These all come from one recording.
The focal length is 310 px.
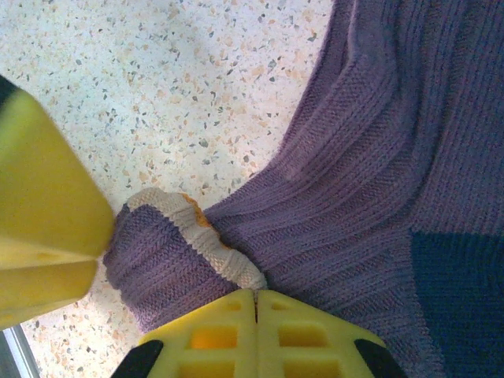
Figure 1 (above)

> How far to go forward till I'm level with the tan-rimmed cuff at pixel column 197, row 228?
10 mm.
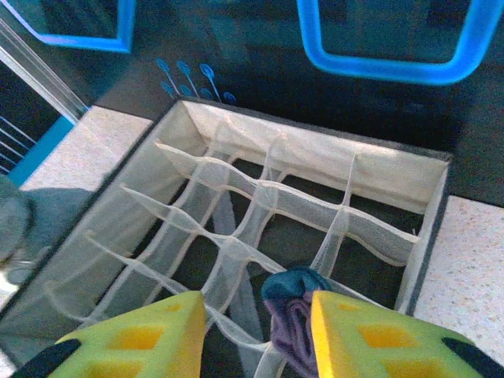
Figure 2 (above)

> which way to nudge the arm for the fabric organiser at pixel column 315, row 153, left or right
Right.
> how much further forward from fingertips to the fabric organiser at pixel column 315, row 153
222 mm.
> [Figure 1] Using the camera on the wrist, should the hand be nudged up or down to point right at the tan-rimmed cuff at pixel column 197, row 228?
Up.
